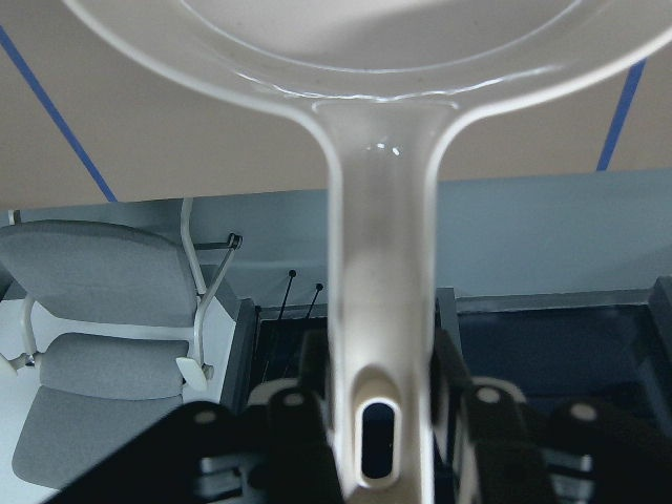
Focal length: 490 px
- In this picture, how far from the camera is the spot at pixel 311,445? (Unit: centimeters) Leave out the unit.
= 8.9
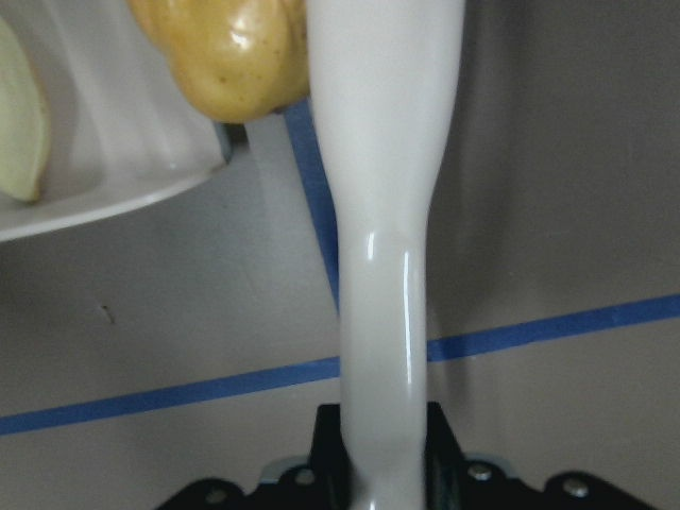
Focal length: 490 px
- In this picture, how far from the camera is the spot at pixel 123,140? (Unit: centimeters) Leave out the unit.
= 18.5
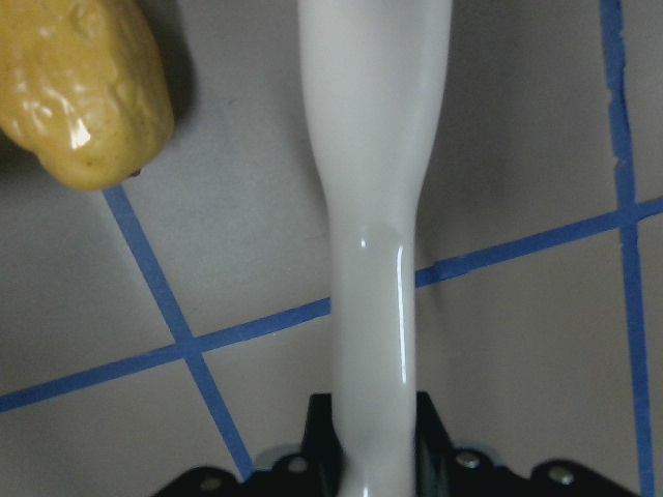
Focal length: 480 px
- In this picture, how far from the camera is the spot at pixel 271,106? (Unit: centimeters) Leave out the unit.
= 21.4
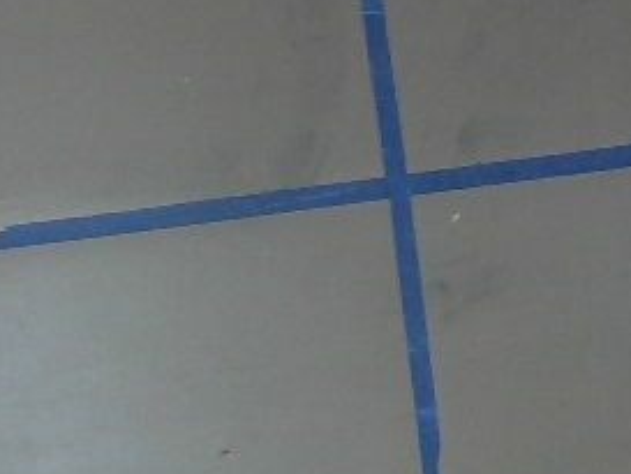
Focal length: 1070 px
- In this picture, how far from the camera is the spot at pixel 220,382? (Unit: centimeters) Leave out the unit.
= 48.4
